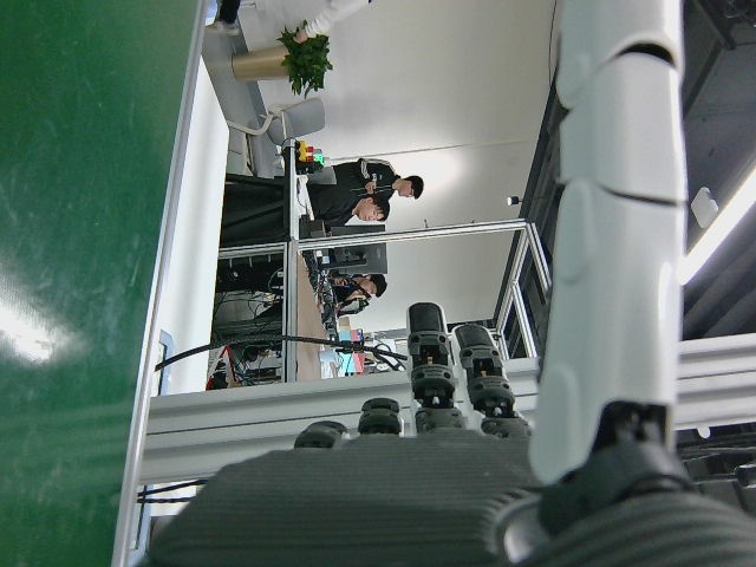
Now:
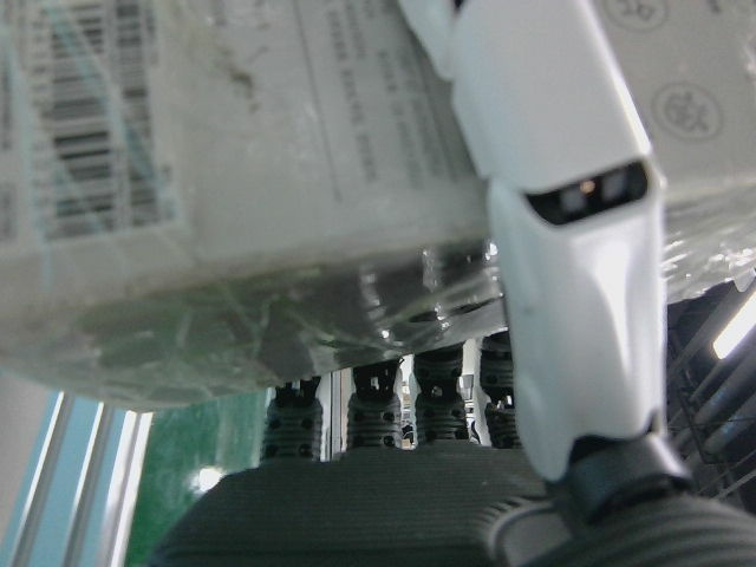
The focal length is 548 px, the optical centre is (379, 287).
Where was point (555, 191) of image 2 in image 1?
moved
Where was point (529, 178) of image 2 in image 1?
moved
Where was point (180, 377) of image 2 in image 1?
out of view
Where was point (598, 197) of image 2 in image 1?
moved
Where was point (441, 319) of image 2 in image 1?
out of view
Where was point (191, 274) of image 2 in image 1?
out of view
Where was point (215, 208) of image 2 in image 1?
out of view
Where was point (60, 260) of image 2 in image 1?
out of view
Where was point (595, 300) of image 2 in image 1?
moved
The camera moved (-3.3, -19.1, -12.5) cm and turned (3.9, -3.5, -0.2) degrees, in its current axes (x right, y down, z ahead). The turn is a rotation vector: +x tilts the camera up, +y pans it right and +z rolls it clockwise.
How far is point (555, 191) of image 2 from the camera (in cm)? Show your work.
Match in image 1: it moved, so can't triangulate
Estimated depth: about 6.9 cm
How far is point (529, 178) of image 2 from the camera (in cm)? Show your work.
Match in image 1: it moved, so can't triangulate
Estimated depth: about 6.9 cm
